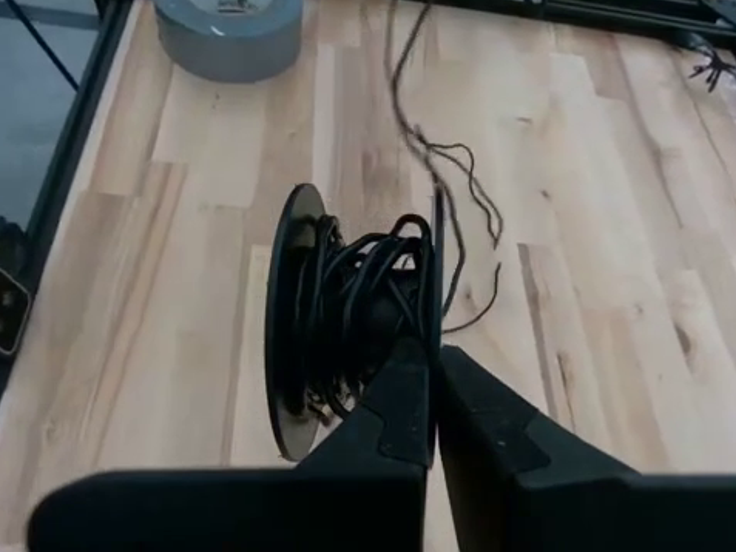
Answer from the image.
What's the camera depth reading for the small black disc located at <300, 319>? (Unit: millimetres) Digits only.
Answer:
124
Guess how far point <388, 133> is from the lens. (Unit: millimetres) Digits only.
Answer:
468
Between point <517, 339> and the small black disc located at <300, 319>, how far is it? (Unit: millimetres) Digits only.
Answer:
294
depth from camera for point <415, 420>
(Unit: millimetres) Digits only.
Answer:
70
